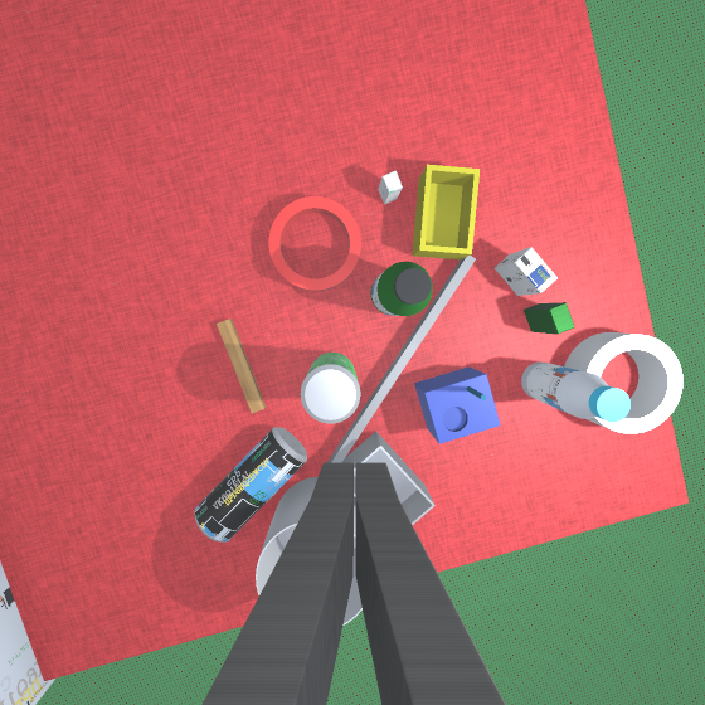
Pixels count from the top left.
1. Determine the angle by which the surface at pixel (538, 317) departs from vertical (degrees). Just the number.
0
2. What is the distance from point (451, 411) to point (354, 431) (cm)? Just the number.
11
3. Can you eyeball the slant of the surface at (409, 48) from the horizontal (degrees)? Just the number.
0
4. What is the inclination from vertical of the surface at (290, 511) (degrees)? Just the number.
1
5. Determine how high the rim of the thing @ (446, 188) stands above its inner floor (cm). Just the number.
4
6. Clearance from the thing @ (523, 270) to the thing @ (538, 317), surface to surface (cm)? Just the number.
2
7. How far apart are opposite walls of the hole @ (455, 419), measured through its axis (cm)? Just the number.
3
